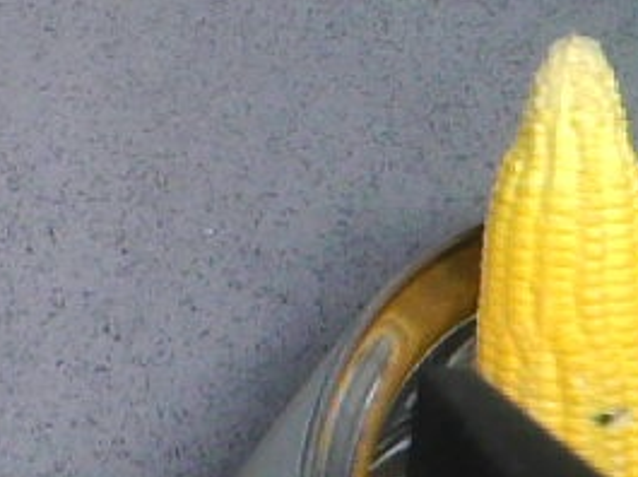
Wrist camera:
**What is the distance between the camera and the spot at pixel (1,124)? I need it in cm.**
Its depth is about 47.2 cm.

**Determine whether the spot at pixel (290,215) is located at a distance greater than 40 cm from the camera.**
Yes

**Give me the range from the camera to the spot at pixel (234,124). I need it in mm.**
Its depth is about 512 mm.

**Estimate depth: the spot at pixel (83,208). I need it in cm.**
46.1 cm, roughly.

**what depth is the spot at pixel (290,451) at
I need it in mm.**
I'd estimate 293 mm.

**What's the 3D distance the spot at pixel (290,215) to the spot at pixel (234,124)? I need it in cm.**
The distance is about 5.1 cm.

